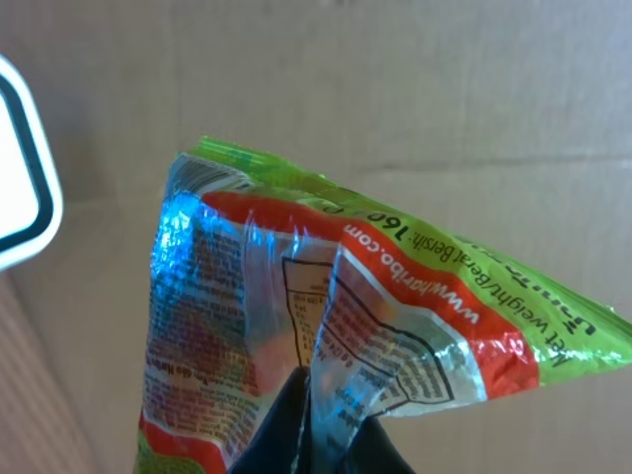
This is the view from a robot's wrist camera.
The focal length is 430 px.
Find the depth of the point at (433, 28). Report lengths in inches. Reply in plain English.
Seen from the camera, the point at (433, 28) lies at a depth of 9 inches.
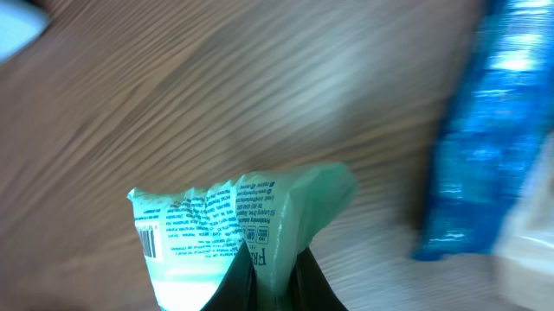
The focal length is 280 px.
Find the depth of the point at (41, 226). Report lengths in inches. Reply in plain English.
Seen from the camera, the point at (41, 226) lies at a depth of 13 inches.
